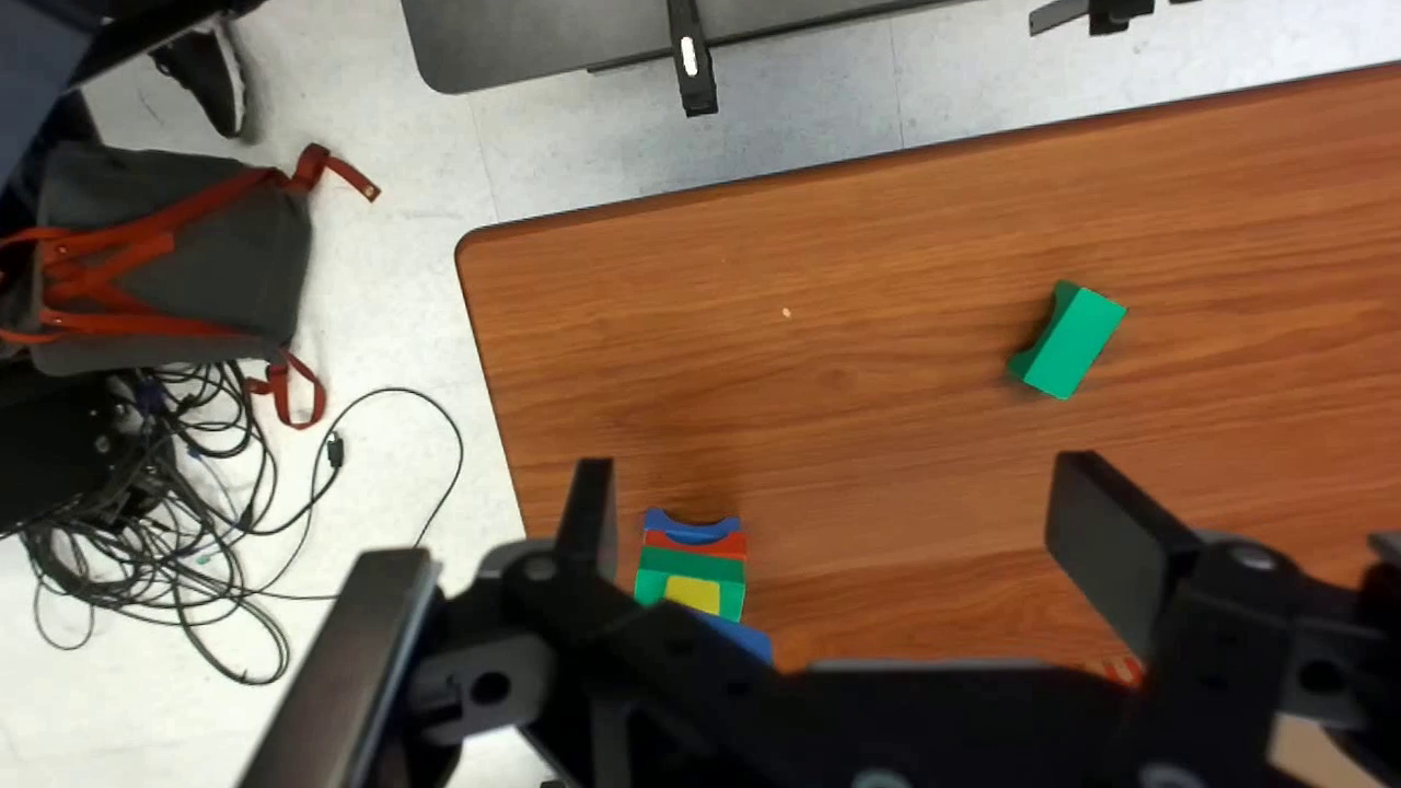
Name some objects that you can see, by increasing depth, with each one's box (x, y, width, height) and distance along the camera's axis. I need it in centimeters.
1. green block: [1008, 281, 118, 118]; 44.4 cm
2. green block: [634, 546, 111, 76]; 44.7 cm
3. red block: [644, 531, 104, 30]; 48.2 cm
4. blue block: [644, 508, 97, 37]; 51.8 cm
5. gray backpack: [0, 143, 379, 286]; 103.6 cm
6. black shoe: [150, 22, 96, 117]; 111.3 cm
7. black cable: [0, 363, 465, 322]; 143.7 cm

